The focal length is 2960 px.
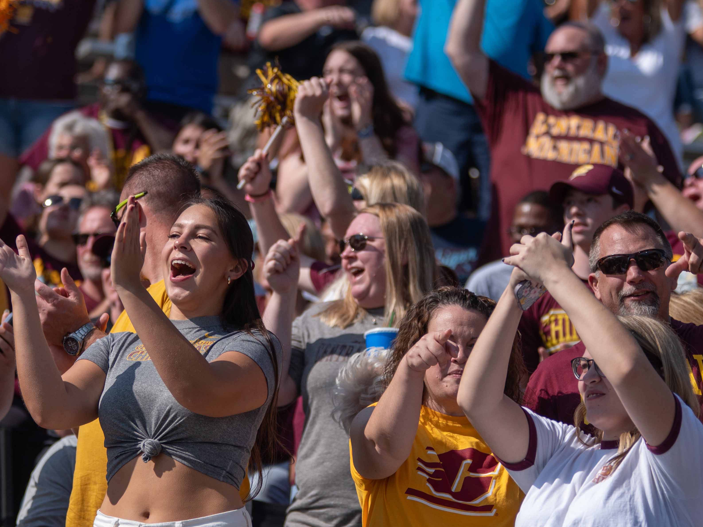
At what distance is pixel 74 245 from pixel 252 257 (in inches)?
261

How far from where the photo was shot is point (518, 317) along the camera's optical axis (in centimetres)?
724

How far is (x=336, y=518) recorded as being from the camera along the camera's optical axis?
9.61 meters

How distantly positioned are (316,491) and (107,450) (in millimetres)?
1690

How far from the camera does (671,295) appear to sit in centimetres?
996

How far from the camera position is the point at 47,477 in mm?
10523

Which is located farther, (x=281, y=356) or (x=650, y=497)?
(x=281, y=356)

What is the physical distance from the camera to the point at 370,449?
27.3 ft

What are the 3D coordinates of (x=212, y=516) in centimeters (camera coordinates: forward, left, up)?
(767, 36, -66)

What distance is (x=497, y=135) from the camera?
49.0 feet

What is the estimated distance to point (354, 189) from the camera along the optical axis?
1243 cm

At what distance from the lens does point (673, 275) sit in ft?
28.6

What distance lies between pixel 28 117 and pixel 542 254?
36.5 feet

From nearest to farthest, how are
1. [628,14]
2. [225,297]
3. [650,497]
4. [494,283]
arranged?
[650,497] < [225,297] < [494,283] < [628,14]

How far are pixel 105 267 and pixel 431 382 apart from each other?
161 inches

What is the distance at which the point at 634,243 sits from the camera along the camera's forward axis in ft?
28.5

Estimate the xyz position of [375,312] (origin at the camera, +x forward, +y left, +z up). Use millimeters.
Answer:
(10334, -84, -170)

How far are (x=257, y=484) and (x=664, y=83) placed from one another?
31.8 ft

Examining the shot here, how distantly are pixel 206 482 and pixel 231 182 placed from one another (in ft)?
25.6

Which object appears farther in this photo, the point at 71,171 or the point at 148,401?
the point at 71,171

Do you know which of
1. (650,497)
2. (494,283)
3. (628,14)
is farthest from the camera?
(628,14)

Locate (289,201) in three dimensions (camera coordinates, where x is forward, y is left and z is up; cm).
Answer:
(1402, 29, 29)

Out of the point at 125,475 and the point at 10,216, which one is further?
the point at 10,216
